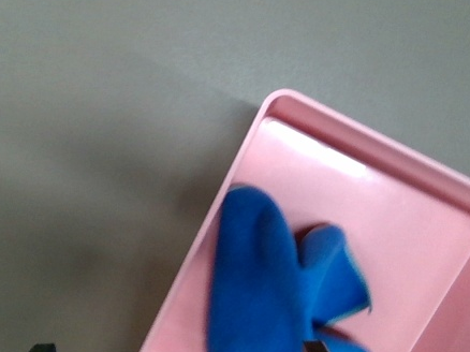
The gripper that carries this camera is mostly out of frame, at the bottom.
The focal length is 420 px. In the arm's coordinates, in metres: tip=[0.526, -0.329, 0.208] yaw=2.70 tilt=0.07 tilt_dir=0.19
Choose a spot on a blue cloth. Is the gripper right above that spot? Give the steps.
Blue cloth: at (276, 291)
Spot straight below the gripper: (207, 226)
Offset right in the image: about 0.054 m
Offset up in the image: about -0.035 m
Image right, in the arm's axes = (cos(yaw), sin(yaw)) = (cos(2.70), sin(2.70)) = (-0.904, 0.427)
Image up, in the arm's axes = (-sin(yaw), cos(yaw)) = (-0.427, -0.904)
Move = offset right * image right + offset up * image up = 0.054 * (-0.904, 0.427) + (-0.035) * (-0.427, -0.904) = (-0.034, 0.055) m
New position = tip + move = (0.526, -0.329) + (-0.034, 0.055) = (0.492, -0.274) m
Length of the move = sqrt((-0.034)^2 + 0.055^2) = 0.065 m
Lined up (within 0.02 m)? 0.065 >= 0.02, so no
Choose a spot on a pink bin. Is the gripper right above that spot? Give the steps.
Pink bin: at (453, 255)
Spot straight below the gripper: (207, 226)
Offset right in the image: about 0.217 m
Offset up in the image: about -0.028 m
Image right, in the arm's axes = (cos(yaw), sin(yaw)) = (cos(2.70), sin(2.70)) = (-0.904, 0.427)
Image up, in the arm's axes = (-sin(yaw), cos(yaw)) = (-0.427, -0.904)
Move = offset right * image right + offset up * image up = 0.217 * (-0.904, 0.427) + (-0.028) * (-0.427, -0.904) = (-0.184, 0.118) m
New position = tip + move = (0.526, -0.329) + (-0.184, 0.118) = (0.342, -0.211) m
Length of the move = sqrt((-0.184)^2 + 0.118^2) = 0.219 m
Lined up (within 0.02 m)? 0.219 >= 0.02, so no
